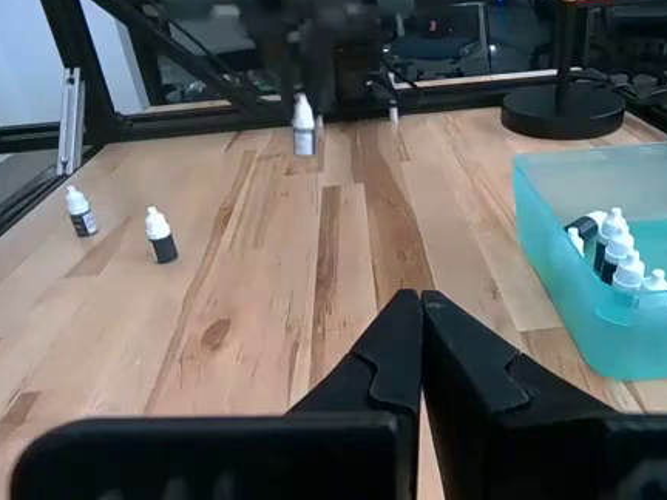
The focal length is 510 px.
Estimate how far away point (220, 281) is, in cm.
39.4
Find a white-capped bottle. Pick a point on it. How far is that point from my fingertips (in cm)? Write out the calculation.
Where the fingertips would meet: pixel (423, 309), depth ≈ 10.9 cm
White-capped bottle: pixel (77, 206), depth ≈ 46.6 cm
Ahead = object depth − fingertip depth = 46.6 − 10.9 = 35.7 cm
Right of the fingertips ≈ -28.8 cm
Down from the fingertips ≈ -3.5 cm
Distance = √(ahead² + right² + down²) = √(35.7² + (-28.8)² + (-3.5)²) = 46.0 cm
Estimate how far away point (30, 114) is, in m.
2.392
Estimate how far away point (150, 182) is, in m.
0.591
